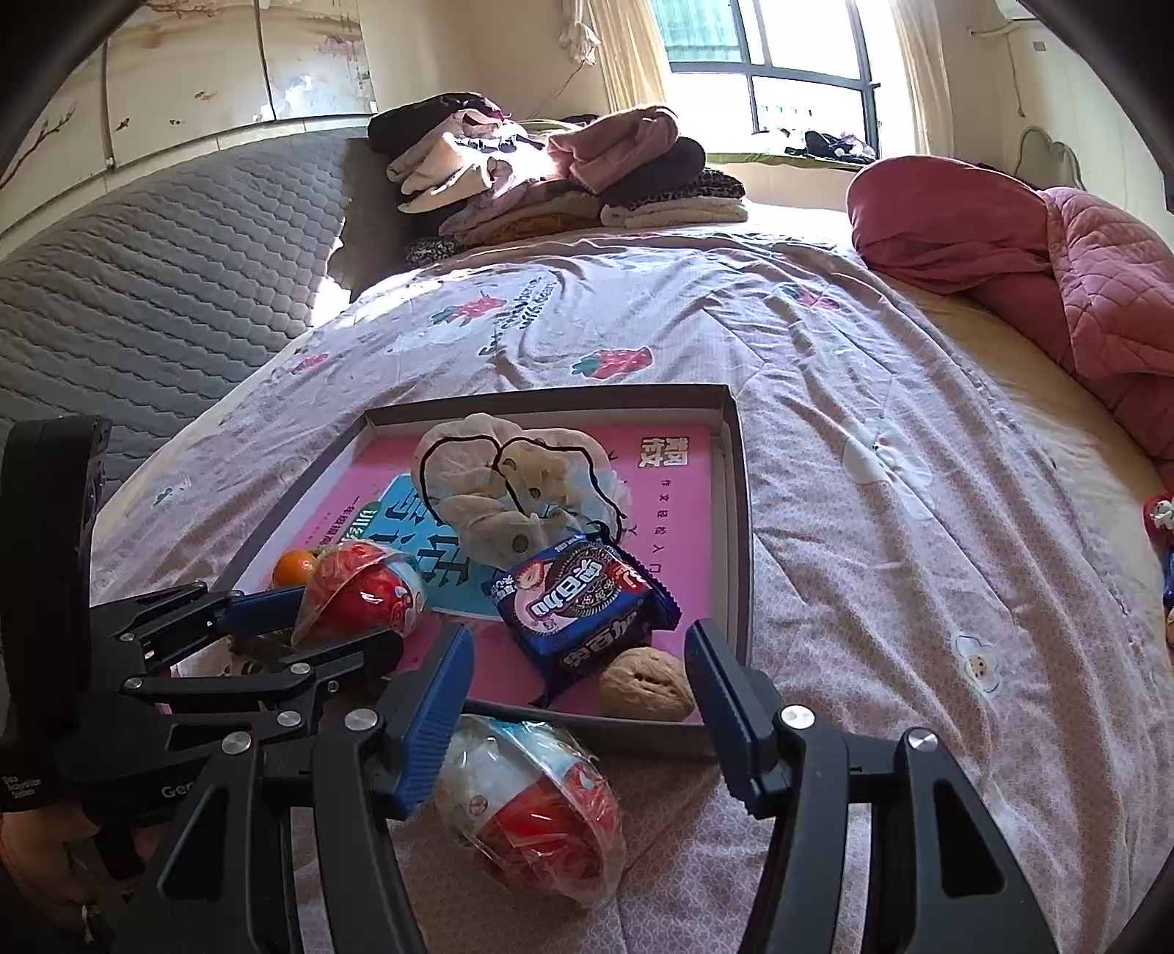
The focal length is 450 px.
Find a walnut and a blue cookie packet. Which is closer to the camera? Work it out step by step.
Walnut: at (646, 684), depth: about 14.0 cm
Blue cookie packet: at (580, 601), depth: about 17.3 cm
Comparison: 14.0 < 17.3
Closer to the camera: walnut
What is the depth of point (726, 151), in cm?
188.3
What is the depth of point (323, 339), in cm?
65.4
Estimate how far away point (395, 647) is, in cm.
16.1
